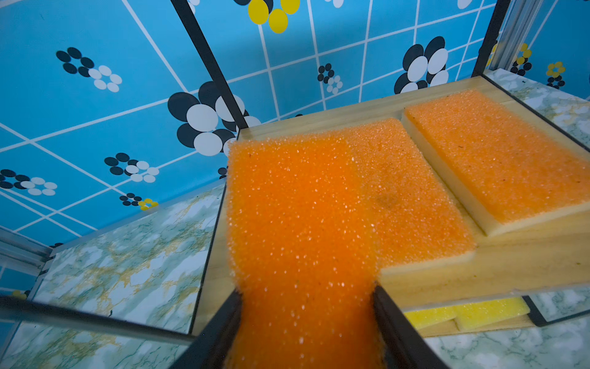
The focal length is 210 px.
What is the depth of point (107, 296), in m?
0.347
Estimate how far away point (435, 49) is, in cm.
49.5
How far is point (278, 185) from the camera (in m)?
0.102
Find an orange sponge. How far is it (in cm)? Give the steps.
Location: (304, 258)
Opposite edges: (229, 250), (375, 250)
Apparent span = 375 − 229 = 146 px
Real span ≈ 6.3 cm
Distance = focal length × real span / apparent span = 210 × 6.3 / 146 = 9.1 cm
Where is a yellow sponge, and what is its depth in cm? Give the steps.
Location: (478, 314)
Opposite edges: (455, 319), (529, 308)
Apparent span = √((529 − 455)² + (319 − 308)²) = 75 px
Real span ≈ 7.4 cm
Distance = focal length × real span / apparent span = 210 × 7.4 / 75 = 20.7 cm
